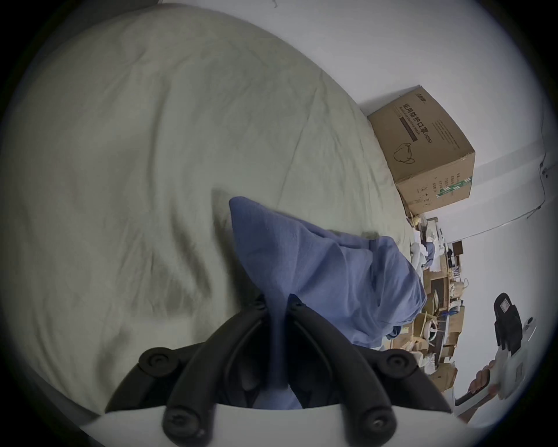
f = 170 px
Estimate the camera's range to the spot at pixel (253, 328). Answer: 0.069 m
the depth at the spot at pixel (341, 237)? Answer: 0.210 m
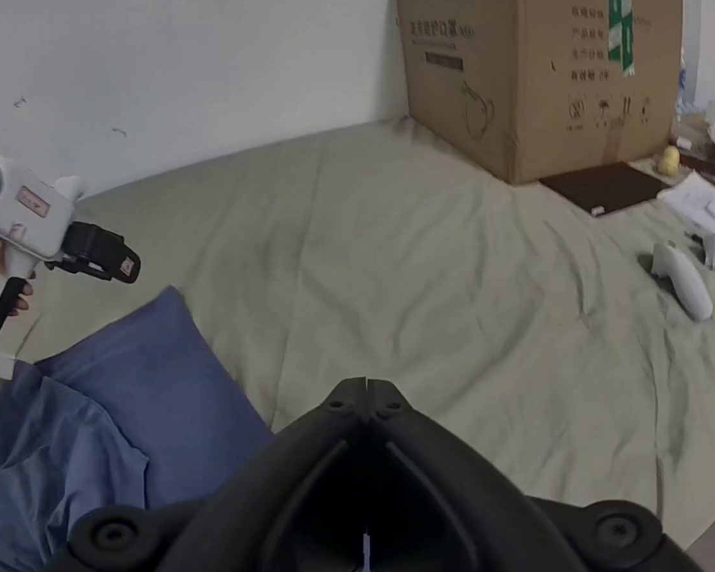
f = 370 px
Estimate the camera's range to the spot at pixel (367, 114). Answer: 1.077 m
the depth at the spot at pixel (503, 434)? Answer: 0.296 m
